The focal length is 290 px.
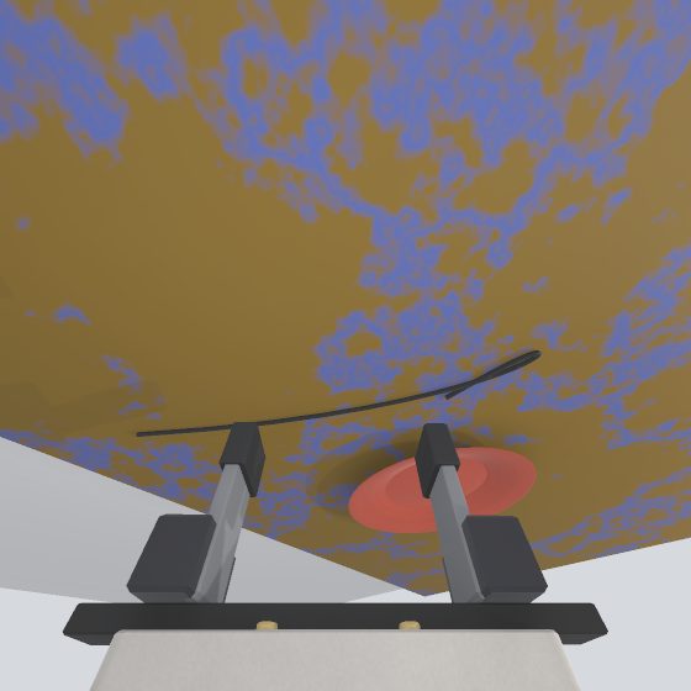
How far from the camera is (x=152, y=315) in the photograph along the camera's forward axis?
0.166 m

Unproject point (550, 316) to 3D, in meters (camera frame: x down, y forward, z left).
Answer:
(-0.019, 0.189, -0.132)

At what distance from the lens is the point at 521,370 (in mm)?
220

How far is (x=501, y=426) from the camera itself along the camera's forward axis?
10.44 inches

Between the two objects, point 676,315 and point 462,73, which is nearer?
point 462,73

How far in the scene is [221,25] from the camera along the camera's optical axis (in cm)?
9.9

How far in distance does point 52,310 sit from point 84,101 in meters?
0.108

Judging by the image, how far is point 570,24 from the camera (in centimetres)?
10.5

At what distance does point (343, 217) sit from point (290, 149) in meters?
0.035

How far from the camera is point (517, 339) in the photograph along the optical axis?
0.200 m

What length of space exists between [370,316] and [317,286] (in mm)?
37

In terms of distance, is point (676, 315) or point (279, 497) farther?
point (279, 497)

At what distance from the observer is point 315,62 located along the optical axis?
0.348ft

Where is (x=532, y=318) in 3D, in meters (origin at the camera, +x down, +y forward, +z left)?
(-0.017, 0.189, -0.120)

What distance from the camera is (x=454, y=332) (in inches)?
7.53

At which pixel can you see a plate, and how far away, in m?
[411,512], 0.356 m

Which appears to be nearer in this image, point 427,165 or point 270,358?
point 427,165

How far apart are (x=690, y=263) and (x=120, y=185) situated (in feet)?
0.991
